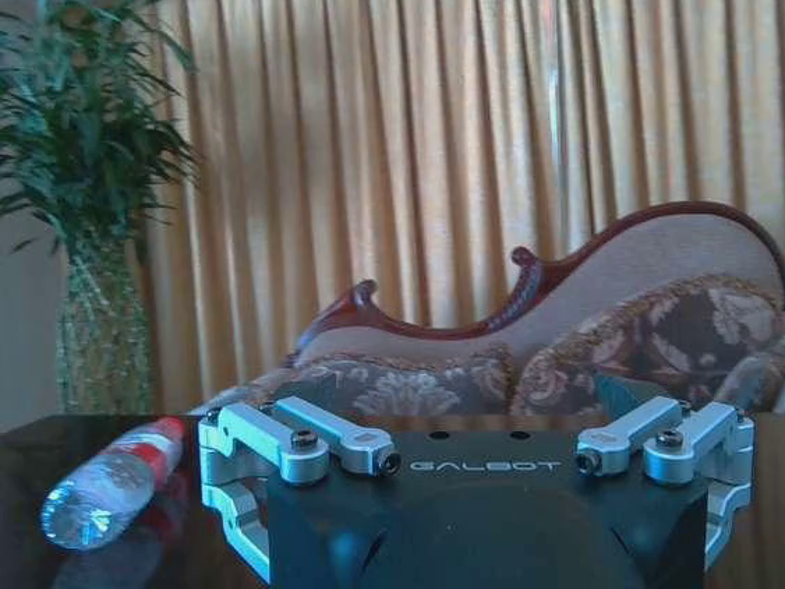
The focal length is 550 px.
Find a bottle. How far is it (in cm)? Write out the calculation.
Pixel: (113, 482)
Edge pixels: (92, 458), (143, 508)
Apparent size = √((143 − 92)² + (508 − 458)²) = 71 px
Physical size ≈ 6.0 cm
Distance = focal length × physical size ÷ apparent size = 550 × 6.0 ÷ 71 = 46.5 cm
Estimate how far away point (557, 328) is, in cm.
174.8
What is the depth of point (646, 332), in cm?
149.2
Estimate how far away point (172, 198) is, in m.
2.686
